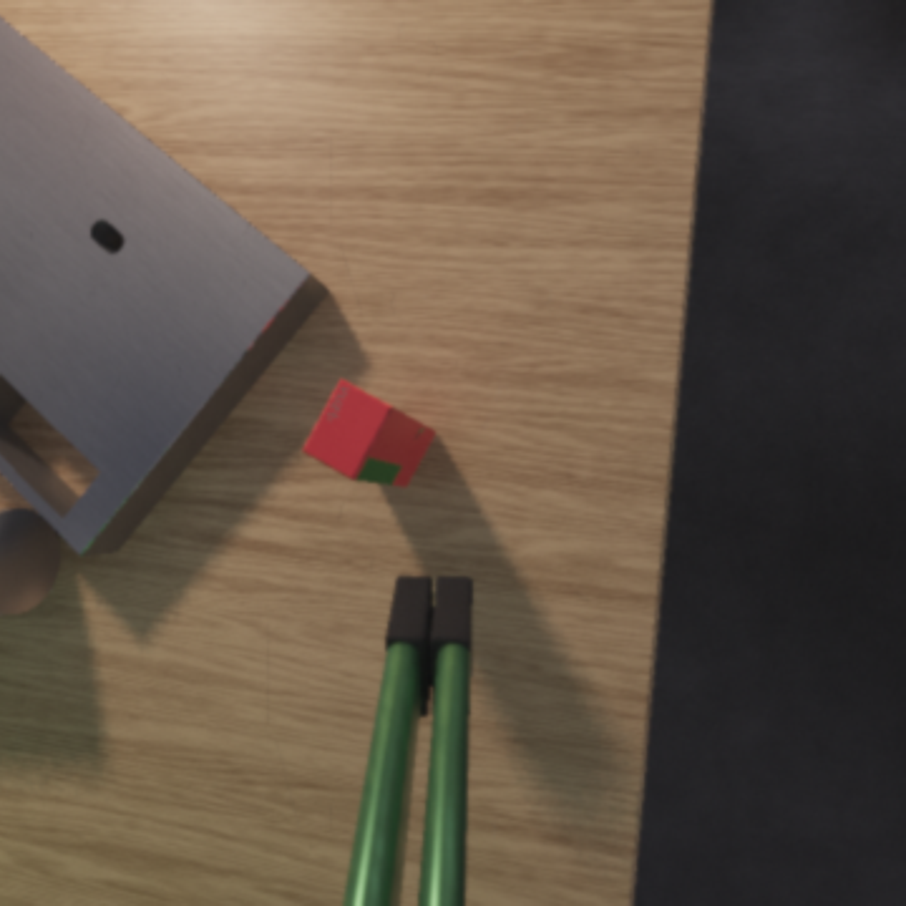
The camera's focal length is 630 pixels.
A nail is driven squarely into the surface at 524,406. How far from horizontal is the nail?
90°.
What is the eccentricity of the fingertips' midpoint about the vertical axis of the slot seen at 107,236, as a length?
0.214 meters.
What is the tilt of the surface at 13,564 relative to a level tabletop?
90°.
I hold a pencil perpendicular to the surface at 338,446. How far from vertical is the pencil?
0°.
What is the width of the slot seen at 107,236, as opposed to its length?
0.010 meters.
